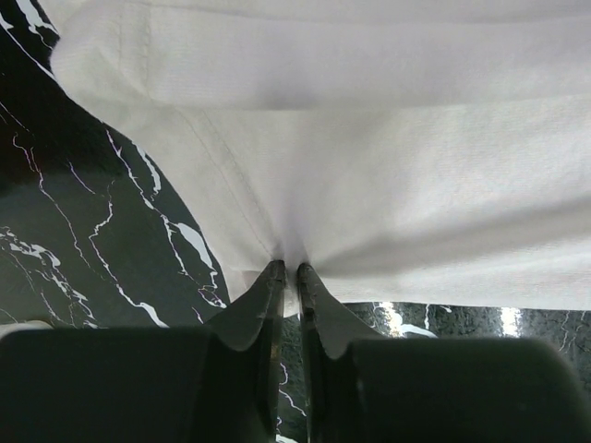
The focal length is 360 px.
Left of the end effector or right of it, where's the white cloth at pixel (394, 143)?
right
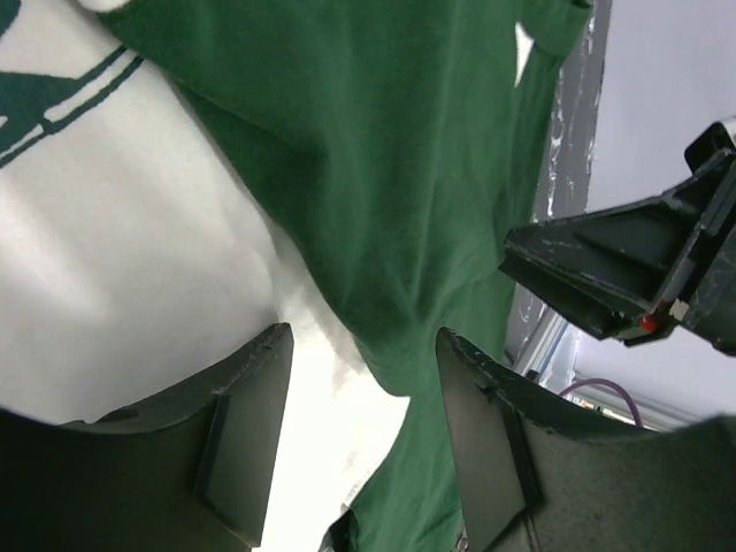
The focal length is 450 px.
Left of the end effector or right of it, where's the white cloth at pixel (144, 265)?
left
